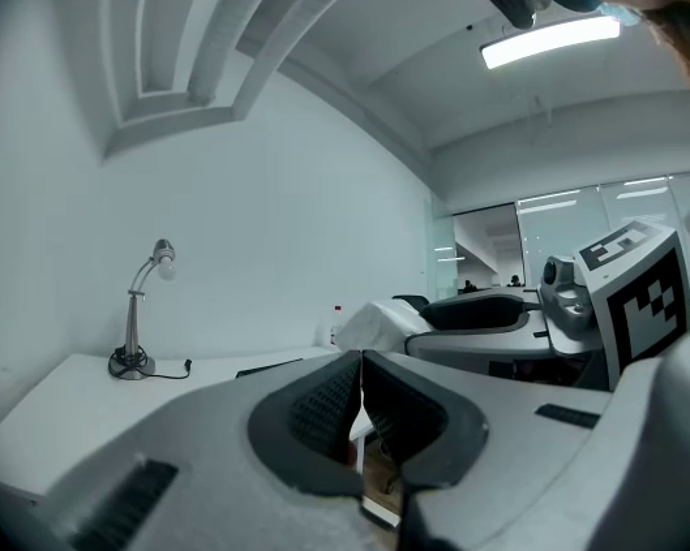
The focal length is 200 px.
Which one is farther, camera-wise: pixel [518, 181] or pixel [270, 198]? pixel [518, 181]
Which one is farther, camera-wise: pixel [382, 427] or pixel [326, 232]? pixel [326, 232]
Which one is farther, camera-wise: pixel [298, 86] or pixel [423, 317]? pixel [298, 86]
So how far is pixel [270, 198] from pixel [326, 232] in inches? 14.2 inches
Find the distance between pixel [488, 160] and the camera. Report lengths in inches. 78.5 inches
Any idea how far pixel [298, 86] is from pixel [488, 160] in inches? 98.7 inches
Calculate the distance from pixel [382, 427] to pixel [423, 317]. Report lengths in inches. 4.6 inches
